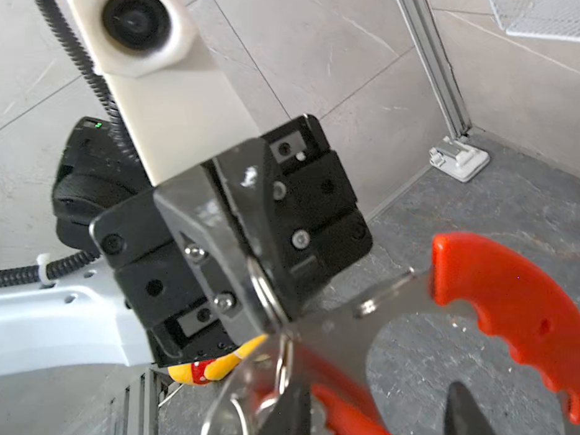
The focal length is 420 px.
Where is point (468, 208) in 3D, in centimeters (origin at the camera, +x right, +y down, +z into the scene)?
(28.5, -1.2, 62.8)

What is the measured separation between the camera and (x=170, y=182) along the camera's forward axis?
6.70 inches

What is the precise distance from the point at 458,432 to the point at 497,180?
2.097 feet

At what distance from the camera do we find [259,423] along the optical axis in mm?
116

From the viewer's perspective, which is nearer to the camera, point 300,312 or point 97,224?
point 300,312

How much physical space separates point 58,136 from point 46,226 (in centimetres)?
12.9

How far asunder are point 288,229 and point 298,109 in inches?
22.54

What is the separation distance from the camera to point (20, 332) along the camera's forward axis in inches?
11.70

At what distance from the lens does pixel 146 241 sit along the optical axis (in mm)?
178

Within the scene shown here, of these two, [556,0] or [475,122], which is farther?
[475,122]

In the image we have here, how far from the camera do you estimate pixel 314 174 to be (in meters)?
0.19

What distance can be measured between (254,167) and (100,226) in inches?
2.40

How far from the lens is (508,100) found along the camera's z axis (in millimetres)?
615

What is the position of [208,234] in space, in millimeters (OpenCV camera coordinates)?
(-23, 4, 135)

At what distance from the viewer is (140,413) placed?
0.78 metres

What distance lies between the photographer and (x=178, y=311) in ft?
0.63

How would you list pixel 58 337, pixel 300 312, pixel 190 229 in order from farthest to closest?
1. pixel 58 337
2. pixel 190 229
3. pixel 300 312

